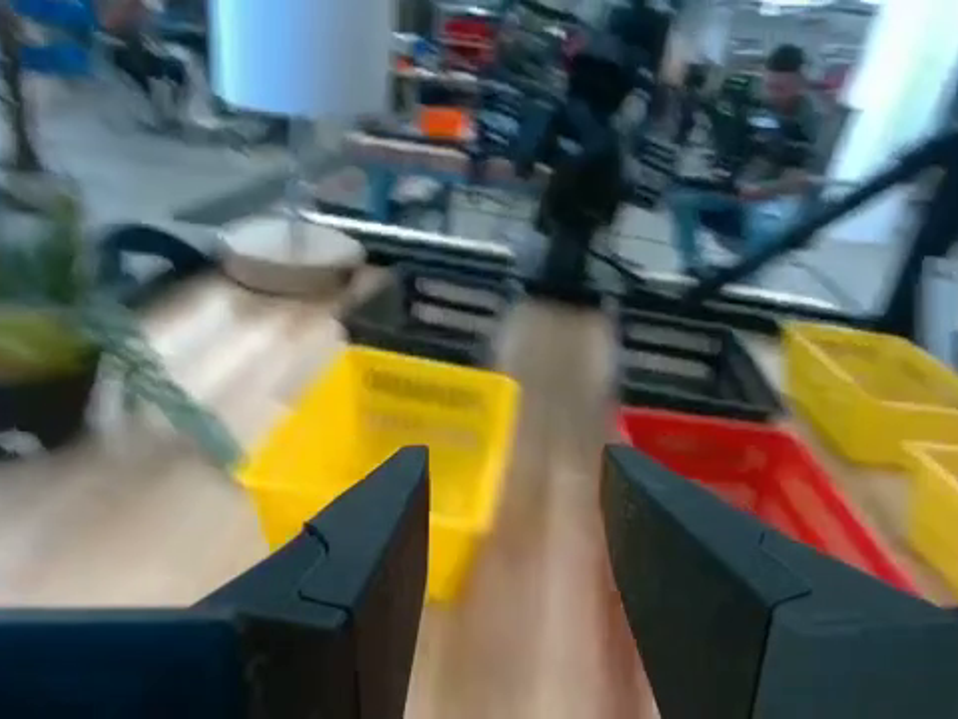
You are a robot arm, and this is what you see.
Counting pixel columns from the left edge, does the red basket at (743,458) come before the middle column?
no
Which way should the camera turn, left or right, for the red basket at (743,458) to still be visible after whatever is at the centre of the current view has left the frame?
right
